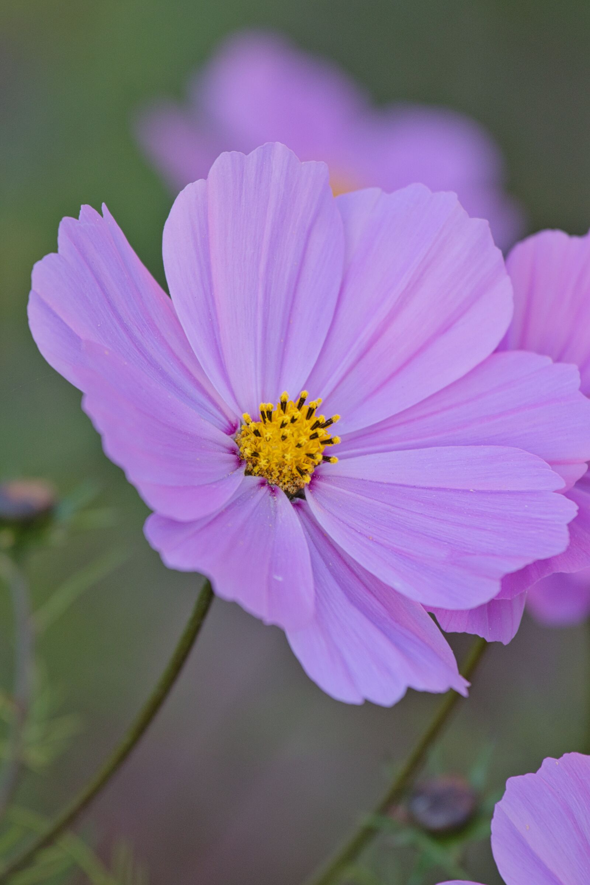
<question>Find the distance between the pink petal seen at (256, 272) and the camera.
A: 129.6 cm B: 63.0 cm C: 14.9 cm D: 30.7 cm</question>
<answer>C</answer>
<question>how far away is the green leaf seen at (76, 589) from the camera in this shot
A: 18.5 cm B: 38.0 cm</question>
<answer>A</answer>
<question>What is the depth value of the point at (462, 585)?
A: 13.2 cm B: 3.1 cm C: 6.4 cm D: 27.1 cm</question>
<answer>A</answer>
<question>Measure how far the pink petal seen at (256, 272) and the green leaf seen at (76, 589) are from each other.
A: 5.9 cm B: 3.1 cm</question>
<answer>A</answer>
<question>How far into the scene is the flower disc florets, counting from the camera?
A: 15.0 cm B: 24.3 cm</question>
<answer>A</answer>
<question>In this picture, how far from the camera is the point at (488, 519)?
A: 6.4 cm B: 14.0 cm</question>
<answer>B</answer>
